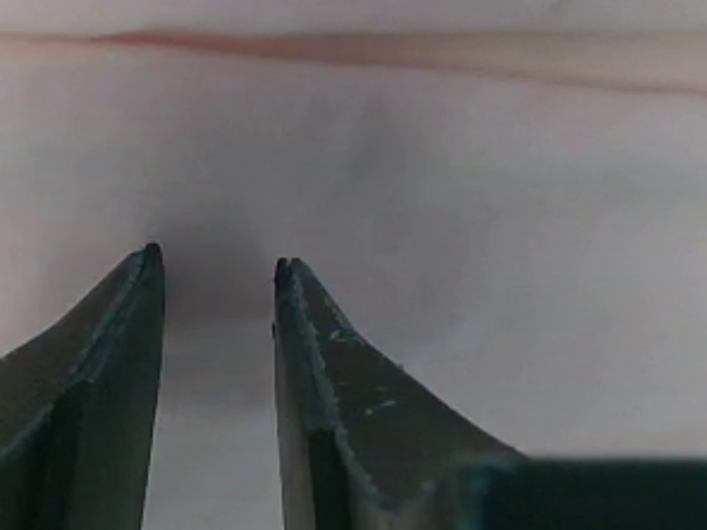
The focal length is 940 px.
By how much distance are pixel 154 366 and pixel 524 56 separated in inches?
3.11

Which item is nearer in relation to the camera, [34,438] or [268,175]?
[34,438]

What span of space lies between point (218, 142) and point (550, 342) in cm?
7.8

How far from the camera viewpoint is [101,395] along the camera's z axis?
0.317 ft

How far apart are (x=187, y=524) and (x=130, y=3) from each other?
0.10 meters

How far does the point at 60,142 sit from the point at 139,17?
23 millimetres

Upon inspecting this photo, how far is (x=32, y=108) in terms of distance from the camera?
0.14 m

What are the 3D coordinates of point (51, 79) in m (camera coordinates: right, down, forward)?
(-0.046, -0.028, 0.136)

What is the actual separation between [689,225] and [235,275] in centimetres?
8.7

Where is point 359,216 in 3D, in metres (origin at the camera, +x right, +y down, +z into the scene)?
(0.001, -0.009, 0.162)

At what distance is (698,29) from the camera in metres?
0.16

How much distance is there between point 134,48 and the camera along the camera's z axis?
0.14 metres

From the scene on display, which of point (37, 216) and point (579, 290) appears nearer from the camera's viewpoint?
point (37, 216)

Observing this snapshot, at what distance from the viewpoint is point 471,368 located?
183mm

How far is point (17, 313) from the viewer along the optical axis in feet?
0.50

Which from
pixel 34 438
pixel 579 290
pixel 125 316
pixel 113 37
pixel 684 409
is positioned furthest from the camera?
pixel 684 409

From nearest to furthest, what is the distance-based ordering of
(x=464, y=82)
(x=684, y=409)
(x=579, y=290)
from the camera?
(x=464, y=82) → (x=579, y=290) → (x=684, y=409)

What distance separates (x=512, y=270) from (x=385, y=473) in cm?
10.9

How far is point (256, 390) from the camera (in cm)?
17.1

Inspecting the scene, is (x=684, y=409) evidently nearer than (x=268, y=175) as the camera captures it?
No

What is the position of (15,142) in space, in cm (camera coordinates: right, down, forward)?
(-5.2, -1.9, 13.9)

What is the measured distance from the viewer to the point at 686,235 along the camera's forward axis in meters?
0.18

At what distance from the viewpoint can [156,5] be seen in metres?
0.14
